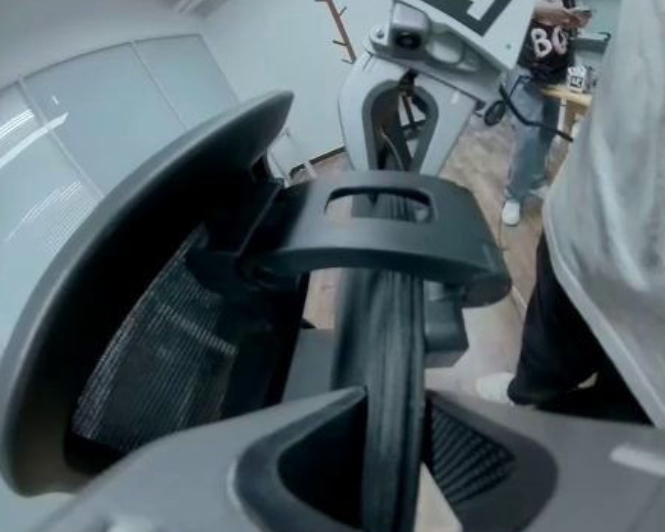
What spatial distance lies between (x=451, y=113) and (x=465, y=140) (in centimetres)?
274.2

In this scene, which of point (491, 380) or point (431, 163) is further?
point (491, 380)

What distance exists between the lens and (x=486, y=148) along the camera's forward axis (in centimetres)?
185.3

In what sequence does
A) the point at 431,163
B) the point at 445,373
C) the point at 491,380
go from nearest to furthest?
1. the point at 431,163
2. the point at 491,380
3. the point at 445,373

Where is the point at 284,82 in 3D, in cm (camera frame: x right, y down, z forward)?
(-70.1, -235.0, 258.4)

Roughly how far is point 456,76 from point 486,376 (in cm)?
105.0

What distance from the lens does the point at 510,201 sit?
1150 millimetres

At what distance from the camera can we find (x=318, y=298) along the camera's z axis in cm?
153.5

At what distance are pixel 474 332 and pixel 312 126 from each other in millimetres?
3189

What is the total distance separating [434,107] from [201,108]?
3.01 metres

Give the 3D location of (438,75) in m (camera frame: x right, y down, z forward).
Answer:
(0.064, -0.131, 0.120)

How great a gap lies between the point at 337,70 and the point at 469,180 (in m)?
2.19

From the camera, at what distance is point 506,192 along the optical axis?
1156 mm

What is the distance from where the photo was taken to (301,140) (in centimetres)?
311.1

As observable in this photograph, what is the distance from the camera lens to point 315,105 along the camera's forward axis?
108.73 inches

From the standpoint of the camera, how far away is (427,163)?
0.15 metres

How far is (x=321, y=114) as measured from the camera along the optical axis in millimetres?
2841

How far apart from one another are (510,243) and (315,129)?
2.90m

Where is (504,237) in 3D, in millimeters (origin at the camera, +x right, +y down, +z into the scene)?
(1026, -188, 1133)

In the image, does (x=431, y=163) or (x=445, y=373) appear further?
(x=445, y=373)

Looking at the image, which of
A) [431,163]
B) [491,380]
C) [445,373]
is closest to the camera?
[431,163]

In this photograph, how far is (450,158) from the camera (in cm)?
197.7
